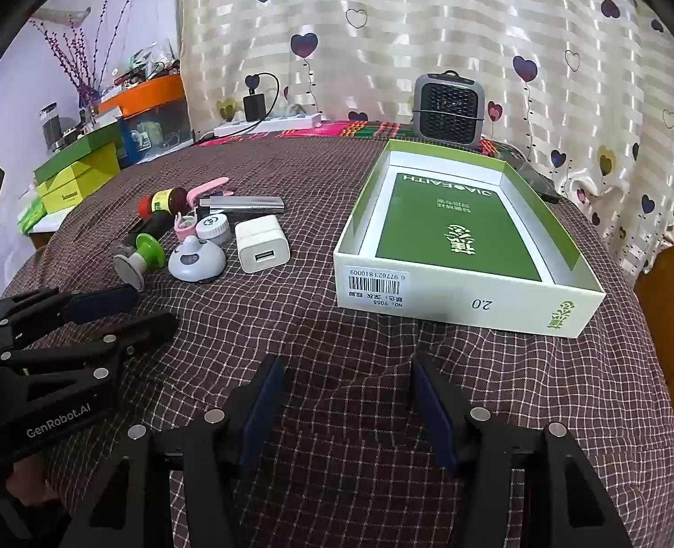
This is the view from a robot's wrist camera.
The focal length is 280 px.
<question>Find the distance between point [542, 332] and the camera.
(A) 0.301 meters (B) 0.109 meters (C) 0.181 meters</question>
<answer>B</answer>
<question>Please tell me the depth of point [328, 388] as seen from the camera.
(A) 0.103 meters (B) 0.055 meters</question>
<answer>A</answer>
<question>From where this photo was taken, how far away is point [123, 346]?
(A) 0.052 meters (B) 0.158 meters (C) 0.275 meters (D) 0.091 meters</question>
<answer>D</answer>
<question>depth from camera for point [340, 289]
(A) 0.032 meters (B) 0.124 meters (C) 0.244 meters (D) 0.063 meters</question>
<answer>B</answer>
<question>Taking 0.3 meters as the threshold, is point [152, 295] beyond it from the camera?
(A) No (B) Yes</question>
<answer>A</answer>
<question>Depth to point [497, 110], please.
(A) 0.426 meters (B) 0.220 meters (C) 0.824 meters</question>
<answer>A</answer>
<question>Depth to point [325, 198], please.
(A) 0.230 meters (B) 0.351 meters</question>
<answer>A</answer>
